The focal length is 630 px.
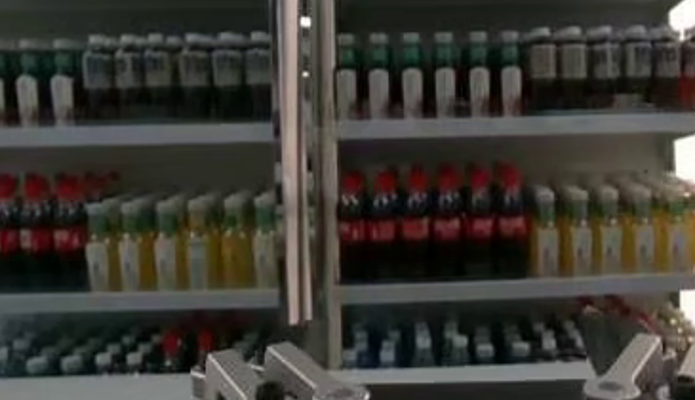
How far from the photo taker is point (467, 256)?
1382 mm

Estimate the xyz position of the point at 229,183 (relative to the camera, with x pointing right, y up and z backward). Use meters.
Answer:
(-0.305, 0.044, -1.743)

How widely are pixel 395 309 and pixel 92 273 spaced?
0.70 meters

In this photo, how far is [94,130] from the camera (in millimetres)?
1421

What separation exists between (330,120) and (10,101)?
70.1 cm

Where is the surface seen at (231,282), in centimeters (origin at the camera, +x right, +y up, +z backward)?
(-24.7, -18.0, -143.5)

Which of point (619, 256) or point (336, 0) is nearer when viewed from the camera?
point (619, 256)

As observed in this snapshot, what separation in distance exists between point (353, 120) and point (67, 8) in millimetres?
808

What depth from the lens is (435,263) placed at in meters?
1.39

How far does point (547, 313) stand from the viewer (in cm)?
157.1

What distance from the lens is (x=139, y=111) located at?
4.852ft

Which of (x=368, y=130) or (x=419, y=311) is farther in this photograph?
(x=419, y=311)

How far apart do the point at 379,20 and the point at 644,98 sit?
690 mm

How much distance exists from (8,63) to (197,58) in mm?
408

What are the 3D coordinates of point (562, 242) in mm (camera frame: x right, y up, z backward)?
(477, -95, -1347)

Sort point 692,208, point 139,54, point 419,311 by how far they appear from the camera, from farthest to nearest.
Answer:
point 419,311, point 139,54, point 692,208

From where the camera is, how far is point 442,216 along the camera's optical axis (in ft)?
4.49

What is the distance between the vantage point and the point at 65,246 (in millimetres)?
1459

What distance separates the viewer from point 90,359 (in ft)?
4.97

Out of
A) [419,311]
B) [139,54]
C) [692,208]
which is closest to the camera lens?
[692,208]

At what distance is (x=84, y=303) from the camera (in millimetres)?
1429

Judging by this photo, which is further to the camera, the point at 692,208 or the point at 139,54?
the point at 139,54

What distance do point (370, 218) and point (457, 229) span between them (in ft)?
0.63
